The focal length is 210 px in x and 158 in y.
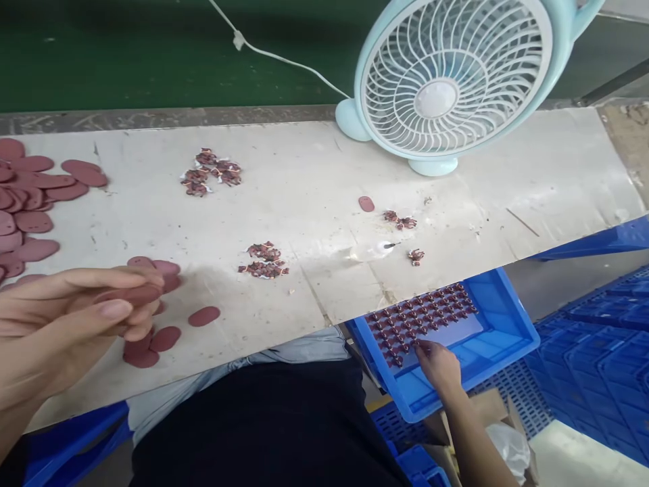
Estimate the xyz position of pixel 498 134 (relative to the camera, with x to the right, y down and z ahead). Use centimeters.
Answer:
(22.0, -18.3, 25.8)

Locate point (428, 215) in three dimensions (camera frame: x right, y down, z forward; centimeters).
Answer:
(18.2, -6.5, 35.8)

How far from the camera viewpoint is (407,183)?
362 millimetres

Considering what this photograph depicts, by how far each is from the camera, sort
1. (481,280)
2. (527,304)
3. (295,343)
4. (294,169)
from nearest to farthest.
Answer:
(294,169), (295,343), (481,280), (527,304)

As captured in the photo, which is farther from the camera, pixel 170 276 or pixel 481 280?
pixel 481 280

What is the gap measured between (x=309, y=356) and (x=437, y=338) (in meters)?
0.390

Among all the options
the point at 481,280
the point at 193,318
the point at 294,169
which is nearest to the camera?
the point at 193,318

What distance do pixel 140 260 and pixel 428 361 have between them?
0.585 metres

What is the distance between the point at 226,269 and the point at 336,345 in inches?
12.12

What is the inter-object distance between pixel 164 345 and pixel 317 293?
19.3cm

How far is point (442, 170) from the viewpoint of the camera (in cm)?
34.4

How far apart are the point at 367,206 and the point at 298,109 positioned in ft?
0.750

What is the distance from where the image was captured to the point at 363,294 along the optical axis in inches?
12.10

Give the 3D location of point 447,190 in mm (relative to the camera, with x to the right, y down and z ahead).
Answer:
(228, -128, 379)

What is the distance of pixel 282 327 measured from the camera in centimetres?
28.1

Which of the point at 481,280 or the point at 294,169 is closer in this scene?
the point at 294,169

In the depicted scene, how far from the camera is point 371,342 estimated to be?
1.365 ft

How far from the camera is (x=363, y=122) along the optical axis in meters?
0.315

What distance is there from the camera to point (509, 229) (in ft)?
1.292

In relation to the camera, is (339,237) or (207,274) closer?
(207,274)

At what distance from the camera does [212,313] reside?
0.888ft

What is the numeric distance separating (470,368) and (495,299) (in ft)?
0.794

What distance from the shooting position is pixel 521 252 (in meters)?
0.388
